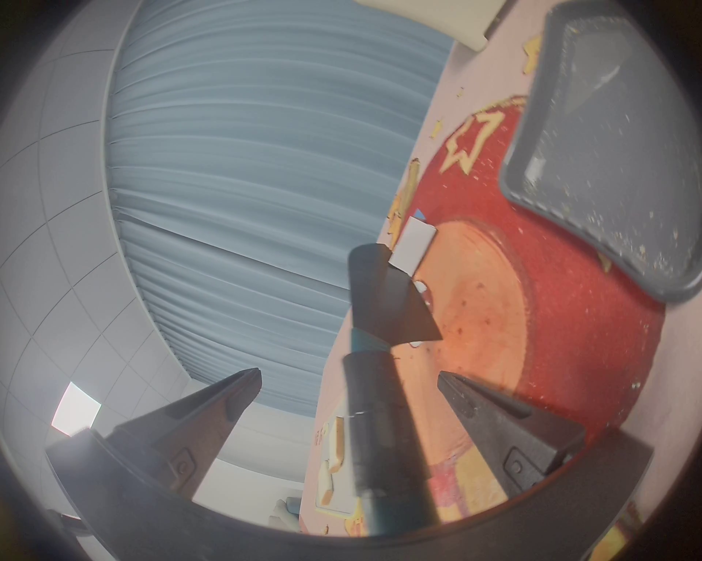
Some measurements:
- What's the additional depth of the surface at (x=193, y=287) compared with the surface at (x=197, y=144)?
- 59.2 centimeters
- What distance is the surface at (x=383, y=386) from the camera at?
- 7.7 centimeters
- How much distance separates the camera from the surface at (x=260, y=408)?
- 274.7 centimeters
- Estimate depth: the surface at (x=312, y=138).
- 68.9 centimeters
